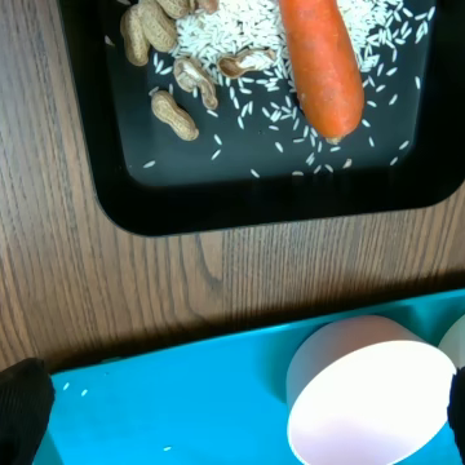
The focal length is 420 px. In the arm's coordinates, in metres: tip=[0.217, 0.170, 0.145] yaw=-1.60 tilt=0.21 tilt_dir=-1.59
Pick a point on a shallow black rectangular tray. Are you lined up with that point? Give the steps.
Shallow black rectangular tray: pixel (196, 194)
Going straight down, the gripper lands at: (192, 176)
Gap right in the image ≈ 0.001 m
Gap up in the image ≈ -0.009 m
Image right, in the arm's axes = (cos(yaw), sin(yaw)) = (cos(-1.60), sin(-1.60)) = (-0.029, -1.000)
Image up, in the arm's axes = (-sin(yaw), cos(yaw)) = (1.000, -0.029)
Move = gap right · image right + gap up · image up = 0.001 · (-0.029, -1.000) + (-0.009) · (1.000, -0.029) = (-0.009, -0.001) m
New position = tip + move = (0.217, 0.170) + (-0.009, -0.001) = (0.208, 0.169) m
Length of the move = √((-0.009)² + (-0.001)²) = 0.009 m
Lined up (within 0.02 m)? 0.009 < 0.02, so yes
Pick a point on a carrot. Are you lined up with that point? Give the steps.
Carrot: pixel (323, 60)
Going straight down, the gripper lands at: (192, 176)
Gap right in the image ≈ 0.058 m
Gap up in the image ≈ 0.061 m
Image right, in the arm's axes = (cos(yaw), sin(yaw)) = (cos(-1.60), sin(-1.60)) = (-0.029, -1.000)
Image up, in the arm's axes = (-sin(yaw), cos(yaw)) = (1.000, -0.029)
Move = gap right · image right + gap up · image up = 0.058 · (-0.029, -1.000) + 0.061 · (1.000, -0.029) = (0.059, -0.060) m
New position = tip + move = (0.217, 0.170) + (0.059, -0.060) = (0.276, 0.110) m
Length of the move = √(0.059² + (-0.060)²) = 0.084 m
Lined up (within 0.02 m)? 0.084 ≥ 0.02, so no
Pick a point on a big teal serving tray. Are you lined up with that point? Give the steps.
Big teal serving tray: pixel (180, 404)
Going straight down, the gripper lands at: (192, 176)
Gap right in the image ≈ -0.017 m
Gap up in the image ≈ -0.171 m
Image right, in the arm's axes = (cos(yaw), sin(yaw)) = (cos(-1.60), sin(-1.60)) = (-0.029, -1.000)
Image up, in the arm's axes = (-sin(yaw), cos(yaw)) = (1.000, -0.029)
Move = gap right · image right + gap up · image up = -0.017 · (-0.029, -1.000) + (-0.171) · (1.000, -0.029) = (-0.171, 0.022) m
New position = tip + move = (0.217, 0.170) + (-0.171, 0.022) = (0.046, 0.192) m
Length of the move = √((-0.171)² + 0.022²) = 0.172 m
Lined up (within 0.02 m)? 0.172 ≥ 0.02, so no
